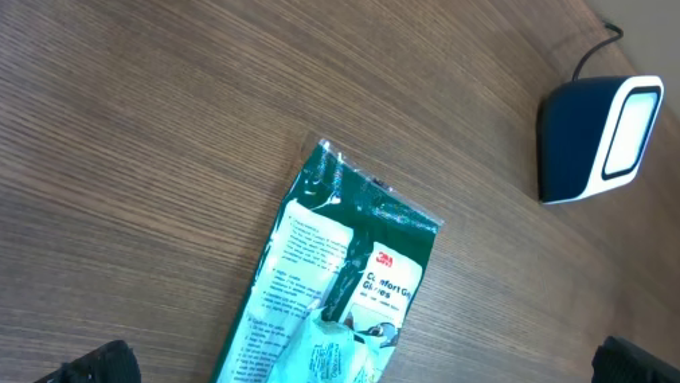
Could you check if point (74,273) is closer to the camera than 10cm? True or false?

False.

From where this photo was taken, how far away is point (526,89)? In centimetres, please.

41.8cm.

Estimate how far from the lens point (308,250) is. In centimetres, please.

28.7cm.

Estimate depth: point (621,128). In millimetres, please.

369mm.

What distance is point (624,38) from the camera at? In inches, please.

19.8in.

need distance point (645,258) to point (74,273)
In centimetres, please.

65.2cm.

